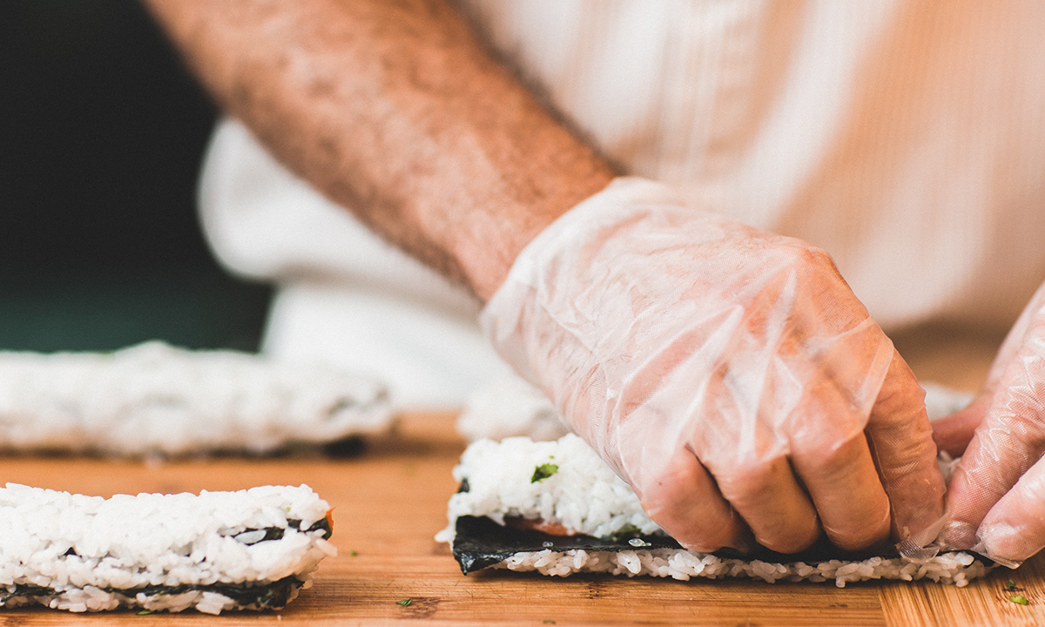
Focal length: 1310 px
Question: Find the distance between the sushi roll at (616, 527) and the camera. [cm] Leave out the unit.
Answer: 44.6

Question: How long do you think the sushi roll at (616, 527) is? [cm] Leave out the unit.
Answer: 18.3

